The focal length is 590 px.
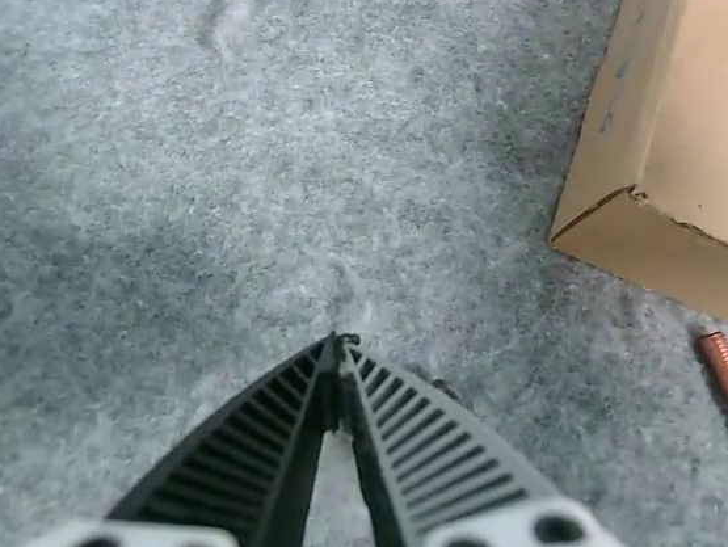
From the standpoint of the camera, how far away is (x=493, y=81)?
21.8cm

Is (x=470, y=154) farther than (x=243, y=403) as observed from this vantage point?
Yes

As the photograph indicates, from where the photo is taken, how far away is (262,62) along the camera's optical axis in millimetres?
206

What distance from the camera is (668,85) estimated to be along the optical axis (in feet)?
0.753

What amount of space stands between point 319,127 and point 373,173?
2.4 centimetres

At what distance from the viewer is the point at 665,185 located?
0.708 feet

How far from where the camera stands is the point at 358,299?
18.7 cm

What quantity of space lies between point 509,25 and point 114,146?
0.151 m

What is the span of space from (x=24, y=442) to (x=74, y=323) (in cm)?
3.4

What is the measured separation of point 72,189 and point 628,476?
19.3 cm

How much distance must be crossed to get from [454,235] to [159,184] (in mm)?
97

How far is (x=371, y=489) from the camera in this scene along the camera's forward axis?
0.101 meters

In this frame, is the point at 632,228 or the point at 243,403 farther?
the point at 632,228

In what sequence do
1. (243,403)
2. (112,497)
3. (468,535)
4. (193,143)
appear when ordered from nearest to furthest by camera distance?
(468,535) < (243,403) < (112,497) < (193,143)

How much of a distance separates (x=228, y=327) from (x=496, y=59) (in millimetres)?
139

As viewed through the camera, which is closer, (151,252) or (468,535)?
(468,535)

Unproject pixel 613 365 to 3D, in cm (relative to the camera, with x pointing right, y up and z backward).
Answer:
(8.1, -3.0, -19.3)

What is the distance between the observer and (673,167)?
0.219 meters

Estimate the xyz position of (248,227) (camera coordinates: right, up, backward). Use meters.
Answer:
(-0.037, 0.015, -0.188)

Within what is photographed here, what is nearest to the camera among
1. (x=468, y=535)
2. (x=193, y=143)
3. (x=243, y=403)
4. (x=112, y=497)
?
(x=468, y=535)

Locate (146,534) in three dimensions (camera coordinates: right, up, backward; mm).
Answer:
(-27, -33, -76)

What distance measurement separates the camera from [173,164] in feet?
0.627

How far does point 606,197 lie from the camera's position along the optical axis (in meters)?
0.165
